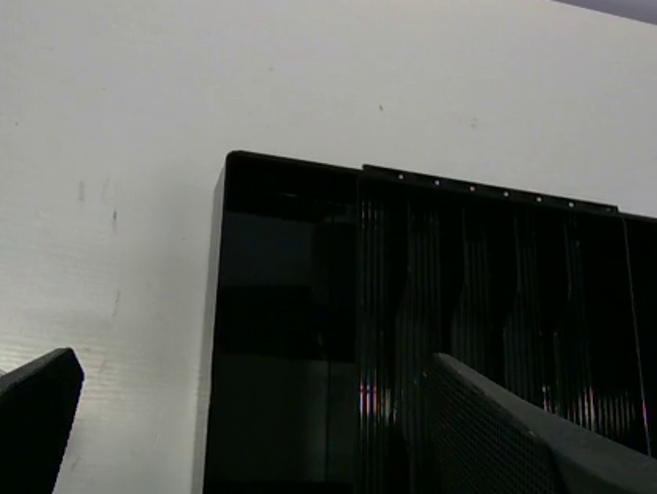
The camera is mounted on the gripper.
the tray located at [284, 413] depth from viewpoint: 391 millimeters
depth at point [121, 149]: 413 millimeters
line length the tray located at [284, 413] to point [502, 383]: 160 millimeters
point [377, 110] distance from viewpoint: 490 millimeters
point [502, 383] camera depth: 441 millimeters
